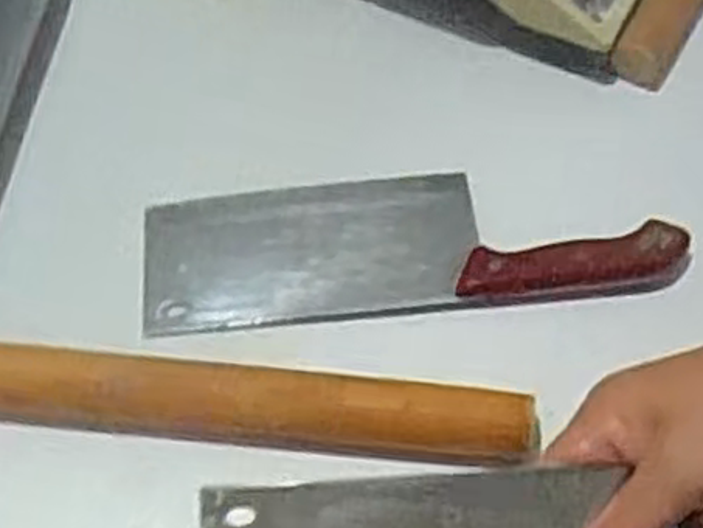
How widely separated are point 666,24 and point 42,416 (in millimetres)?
417

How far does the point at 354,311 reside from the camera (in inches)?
21.94

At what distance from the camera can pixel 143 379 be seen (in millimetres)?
524

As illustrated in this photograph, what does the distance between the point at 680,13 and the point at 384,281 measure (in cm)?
26.4

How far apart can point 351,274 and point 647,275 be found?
0.505 feet

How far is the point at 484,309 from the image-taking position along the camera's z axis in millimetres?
560

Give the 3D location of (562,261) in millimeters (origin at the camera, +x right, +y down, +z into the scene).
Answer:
(110, -1, 557)

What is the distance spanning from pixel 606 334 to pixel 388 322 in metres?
0.121

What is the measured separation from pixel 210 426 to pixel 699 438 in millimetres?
235

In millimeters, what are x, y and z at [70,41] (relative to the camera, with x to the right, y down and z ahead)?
(-175, -139, 685)

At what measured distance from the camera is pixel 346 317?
21.95 inches

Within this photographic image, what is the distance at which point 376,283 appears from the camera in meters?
0.562

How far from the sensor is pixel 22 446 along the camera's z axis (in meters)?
0.522

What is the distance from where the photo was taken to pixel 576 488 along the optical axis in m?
0.409

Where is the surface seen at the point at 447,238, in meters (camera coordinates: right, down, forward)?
(0.052, -0.014, 0.577)

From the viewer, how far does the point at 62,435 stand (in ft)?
1.712

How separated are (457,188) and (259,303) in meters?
0.129

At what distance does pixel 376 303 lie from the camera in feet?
1.830
